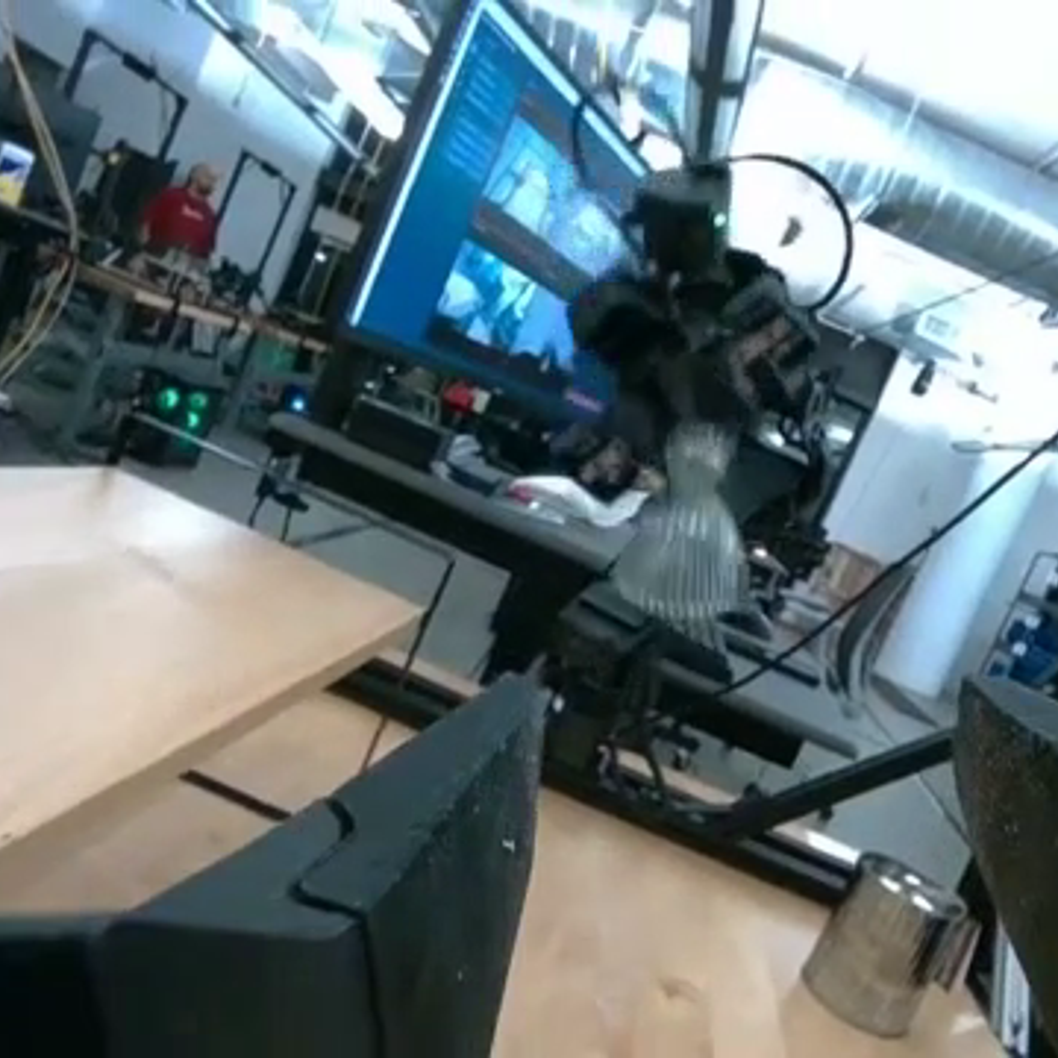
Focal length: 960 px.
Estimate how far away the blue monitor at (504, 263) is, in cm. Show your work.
Actual span ≈ 40.1 cm
Endpoints: (464, 374), (572, 82)
Span in pixels = √((572 − 464)² + (374 − 82)²) = 311 px
Depth = focal length × actual span ÷ span in pixels = 960 × 40.1 ÷ 311 = 123.8 cm
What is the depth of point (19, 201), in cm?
346.2
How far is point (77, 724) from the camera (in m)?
0.25
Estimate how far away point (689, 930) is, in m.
0.64
